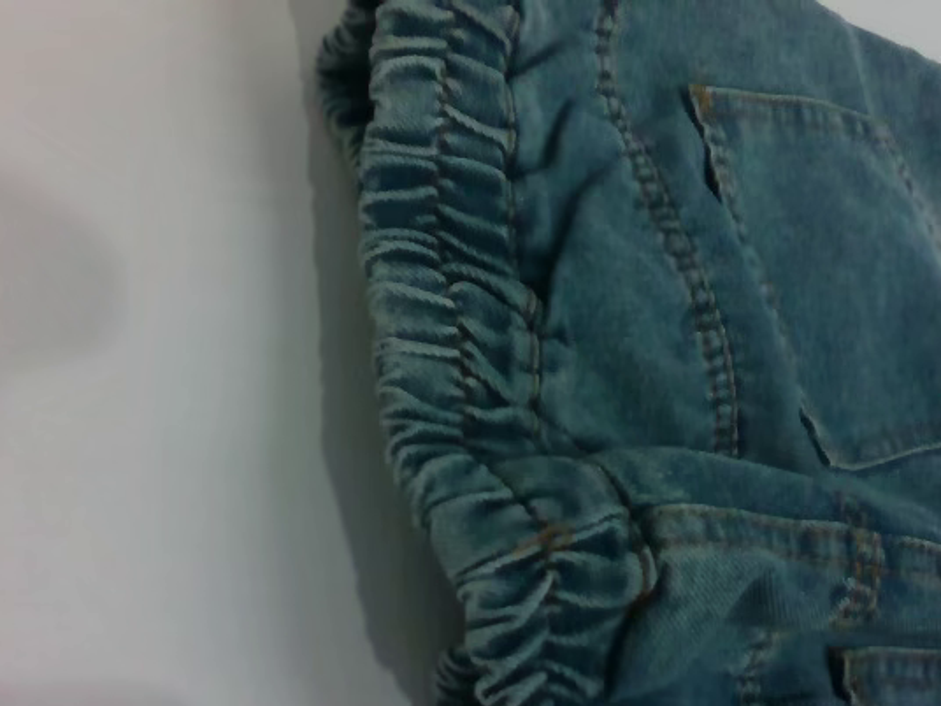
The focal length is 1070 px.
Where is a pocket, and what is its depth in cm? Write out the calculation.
Position in the image: (847, 259)
Opposite edges: (785, 98), (921, 450)
Span in pixels = √((921 − 785)² + (450 − 98)²) = 377 px
Real span ≈ 12.8 cm
Depth = focal length × real span / span in pixels = 1070 × 12.8 / 377 = 36.3 cm
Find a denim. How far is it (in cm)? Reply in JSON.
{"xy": [696, 246], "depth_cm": 29.5}
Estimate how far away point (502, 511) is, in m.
0.231
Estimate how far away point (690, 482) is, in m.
0.257
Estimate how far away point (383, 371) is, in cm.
24.0
